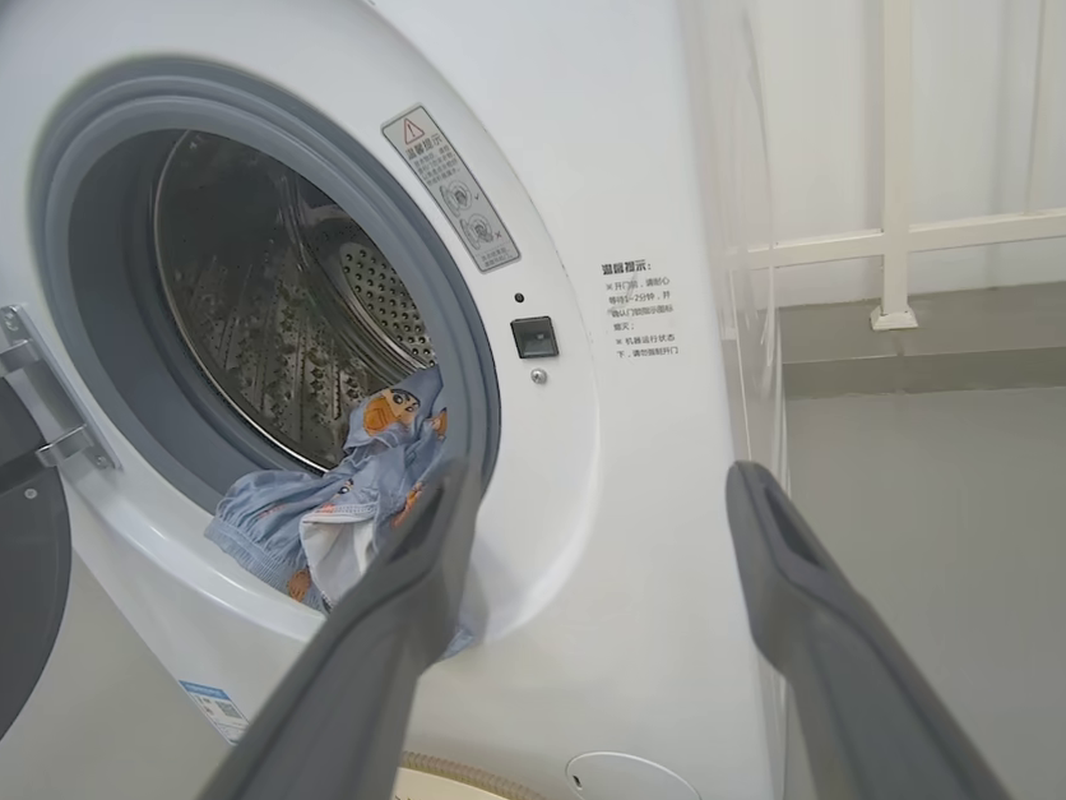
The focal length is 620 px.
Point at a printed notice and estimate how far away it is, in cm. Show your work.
Location: (639, 299)
Opposite edges: (633, 259), (645, 359)
Size in the image = √((645 - 633)² + (359 - 259)²) = 101 px
Real size ≈ 4.6 cm
Distance = focal length · real size / size in the image = 620 · 4.6 / 101 = 28.2 cm
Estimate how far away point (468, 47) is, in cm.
24.5
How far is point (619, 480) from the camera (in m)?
0.333
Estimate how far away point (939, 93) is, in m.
0.948
